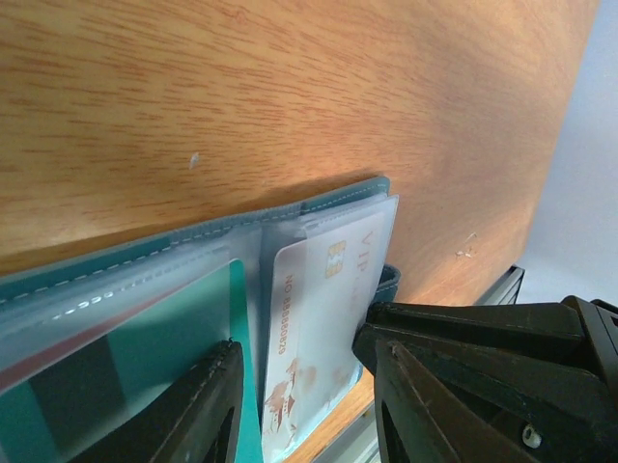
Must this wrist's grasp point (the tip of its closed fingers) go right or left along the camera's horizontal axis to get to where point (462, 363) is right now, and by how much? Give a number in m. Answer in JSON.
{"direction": "right", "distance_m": 0.052}

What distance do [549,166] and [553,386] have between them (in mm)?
584

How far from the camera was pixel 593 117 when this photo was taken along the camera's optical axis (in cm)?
54.9

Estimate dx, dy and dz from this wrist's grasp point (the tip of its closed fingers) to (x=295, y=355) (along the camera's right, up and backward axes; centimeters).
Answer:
(-0.4, -0.6, -2.4)

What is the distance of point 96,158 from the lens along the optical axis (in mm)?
68

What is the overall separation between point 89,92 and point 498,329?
0.489 ft

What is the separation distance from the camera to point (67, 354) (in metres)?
0.07

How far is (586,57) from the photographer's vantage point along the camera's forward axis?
0.53 meters

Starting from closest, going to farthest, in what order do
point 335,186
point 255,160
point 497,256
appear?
1. point 255,160
2. point 335,186
3. point 497,256

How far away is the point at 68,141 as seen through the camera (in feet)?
0.21

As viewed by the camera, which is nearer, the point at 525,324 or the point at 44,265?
the point at 44,265

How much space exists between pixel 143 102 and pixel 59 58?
15 mm

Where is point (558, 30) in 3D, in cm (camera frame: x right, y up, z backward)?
(23.6, 18.5, -34.9)

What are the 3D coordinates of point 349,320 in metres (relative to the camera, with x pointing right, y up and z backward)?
(0.016, -0.034, -0.141)

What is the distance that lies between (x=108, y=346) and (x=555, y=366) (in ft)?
0.43

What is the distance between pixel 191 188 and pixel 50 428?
2.05 inches

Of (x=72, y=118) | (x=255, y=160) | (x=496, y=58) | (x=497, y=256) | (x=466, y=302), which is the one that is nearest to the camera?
(x=72, y=118)

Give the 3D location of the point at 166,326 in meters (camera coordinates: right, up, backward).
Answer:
(-0.029, -0.020, -0.079)

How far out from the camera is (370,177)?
0.489 ft

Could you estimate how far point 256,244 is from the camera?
9.9 centimetres

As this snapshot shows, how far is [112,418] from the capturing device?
75 millimetres

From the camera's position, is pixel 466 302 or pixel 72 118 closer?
pixel 72 118

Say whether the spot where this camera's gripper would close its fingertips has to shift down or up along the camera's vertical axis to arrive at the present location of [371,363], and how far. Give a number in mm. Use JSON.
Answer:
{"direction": "down", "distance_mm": 19}

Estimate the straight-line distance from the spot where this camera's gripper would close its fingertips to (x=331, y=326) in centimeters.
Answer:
3.7

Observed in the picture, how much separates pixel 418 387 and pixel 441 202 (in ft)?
0.56

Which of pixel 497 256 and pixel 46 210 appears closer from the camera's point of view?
pixel 46 210

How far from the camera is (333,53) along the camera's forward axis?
112 millimetres
